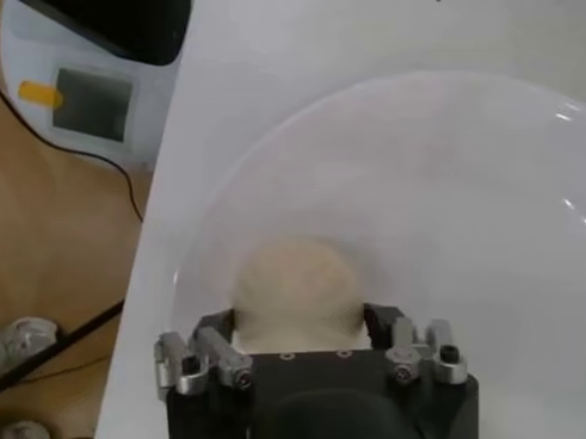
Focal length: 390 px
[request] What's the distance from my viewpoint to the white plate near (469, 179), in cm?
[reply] roughly 24.1 centimeters
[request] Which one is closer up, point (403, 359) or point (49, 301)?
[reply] point (403, 359)
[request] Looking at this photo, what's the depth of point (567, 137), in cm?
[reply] roughly 23.2 centimeters
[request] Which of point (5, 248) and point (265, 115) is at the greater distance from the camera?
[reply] point (5, 248)
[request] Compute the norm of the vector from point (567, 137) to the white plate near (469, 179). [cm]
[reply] roughly 5.8 centimeters
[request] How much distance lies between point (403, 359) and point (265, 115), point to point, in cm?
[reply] roughly 17.3 centimeters
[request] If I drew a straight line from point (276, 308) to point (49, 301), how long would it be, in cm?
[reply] roughly 101.7 centimeters
